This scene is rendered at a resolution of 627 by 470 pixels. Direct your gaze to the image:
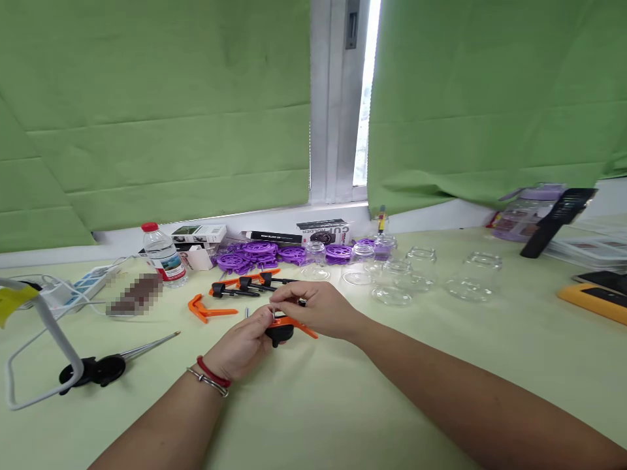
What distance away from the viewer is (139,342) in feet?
1.079

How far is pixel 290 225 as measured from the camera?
673 millimetres

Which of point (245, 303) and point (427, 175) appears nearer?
point (245, 303)

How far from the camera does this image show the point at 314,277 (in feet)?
1.742

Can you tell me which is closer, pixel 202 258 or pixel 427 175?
pixel 202 258

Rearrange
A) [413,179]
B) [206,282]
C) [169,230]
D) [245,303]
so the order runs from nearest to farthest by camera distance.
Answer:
[245,303] → [206,282] → [169,230] → [413,179]

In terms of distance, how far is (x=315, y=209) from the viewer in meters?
0.715

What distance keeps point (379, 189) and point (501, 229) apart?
395 millimetres

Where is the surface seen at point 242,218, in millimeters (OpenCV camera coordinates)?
(-224, -70, 636)

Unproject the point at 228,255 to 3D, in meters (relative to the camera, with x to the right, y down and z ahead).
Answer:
(-0.250, 0.080, 0.582)

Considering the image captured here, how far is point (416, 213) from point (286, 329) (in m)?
0.618

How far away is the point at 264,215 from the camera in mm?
663

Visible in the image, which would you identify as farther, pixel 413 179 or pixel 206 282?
pixel 413 179

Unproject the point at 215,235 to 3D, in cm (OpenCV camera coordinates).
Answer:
(-27.1, 0.1, 53.6)

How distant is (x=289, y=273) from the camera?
544 millimetres

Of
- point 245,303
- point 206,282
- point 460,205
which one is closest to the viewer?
point 245,303

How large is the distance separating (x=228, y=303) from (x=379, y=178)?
627 millimetres

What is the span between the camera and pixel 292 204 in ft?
2.329

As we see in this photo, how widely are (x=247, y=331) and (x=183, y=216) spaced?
20.36 inches

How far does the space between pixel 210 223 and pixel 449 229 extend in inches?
31.34

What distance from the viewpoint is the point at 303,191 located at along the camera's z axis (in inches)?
27.09

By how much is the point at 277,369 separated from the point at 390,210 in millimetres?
611

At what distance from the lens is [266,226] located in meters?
0.649
